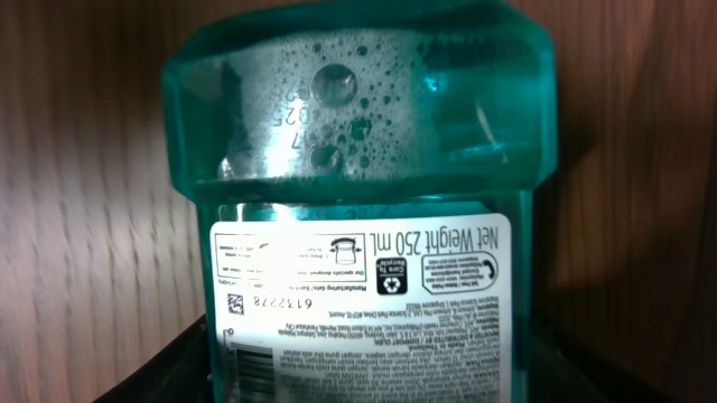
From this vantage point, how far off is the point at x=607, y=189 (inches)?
3.5 in
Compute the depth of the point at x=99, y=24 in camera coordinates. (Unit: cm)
9.9 cm
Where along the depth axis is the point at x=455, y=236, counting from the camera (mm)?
60 mm
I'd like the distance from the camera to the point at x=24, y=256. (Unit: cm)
10.8 cm
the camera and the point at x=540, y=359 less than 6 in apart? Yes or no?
yes
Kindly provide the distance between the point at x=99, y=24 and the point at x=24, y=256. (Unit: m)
0.072 m
